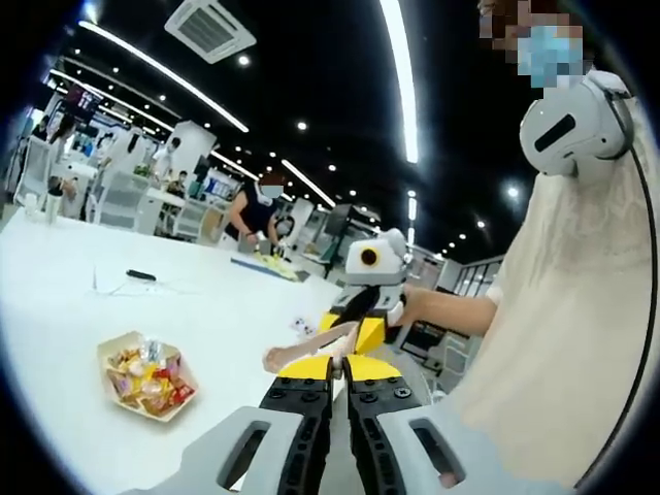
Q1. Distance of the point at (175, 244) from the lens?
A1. 0.99m

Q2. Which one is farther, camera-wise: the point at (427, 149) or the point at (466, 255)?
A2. The point at (466, 255)

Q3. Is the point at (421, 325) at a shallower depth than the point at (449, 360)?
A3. Nope

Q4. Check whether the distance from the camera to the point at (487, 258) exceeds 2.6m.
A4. Yep

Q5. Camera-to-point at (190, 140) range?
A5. 4.18m

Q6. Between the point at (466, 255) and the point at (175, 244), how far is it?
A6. 6.37m

